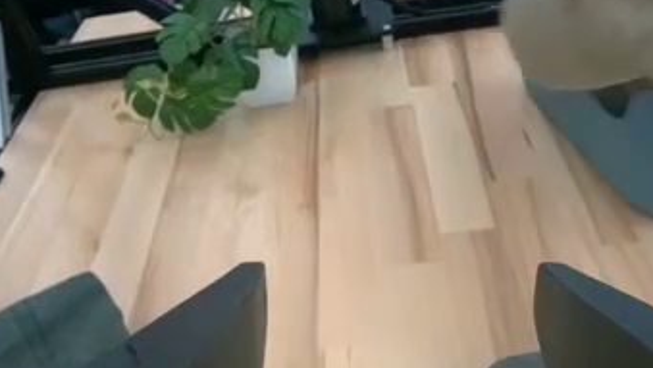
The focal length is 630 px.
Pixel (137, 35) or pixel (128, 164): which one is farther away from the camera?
pixel (137, 35)
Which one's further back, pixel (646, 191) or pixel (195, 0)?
pixel (195, 0)
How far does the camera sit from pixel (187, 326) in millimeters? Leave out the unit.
79
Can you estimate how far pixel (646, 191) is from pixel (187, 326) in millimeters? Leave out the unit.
413
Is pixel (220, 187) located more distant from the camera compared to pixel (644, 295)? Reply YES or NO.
YES
